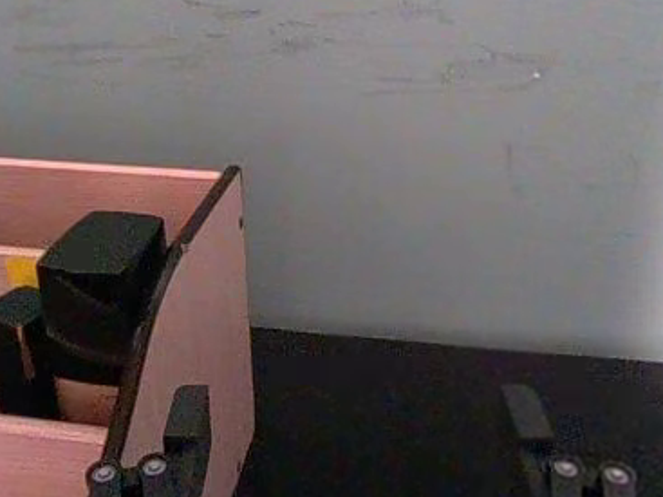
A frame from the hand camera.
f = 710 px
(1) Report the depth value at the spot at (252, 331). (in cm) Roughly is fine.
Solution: 42 cm.
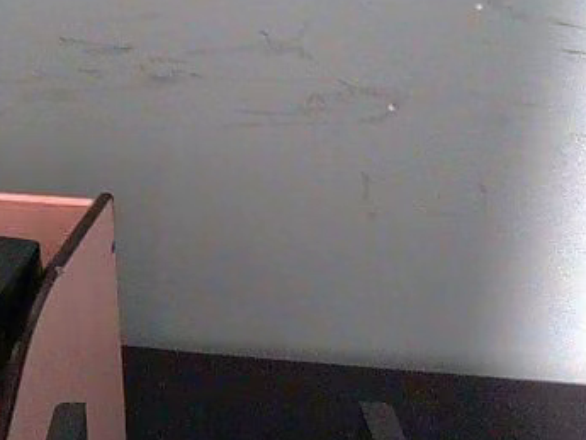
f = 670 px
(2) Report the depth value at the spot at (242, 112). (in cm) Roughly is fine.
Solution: 36 cm.
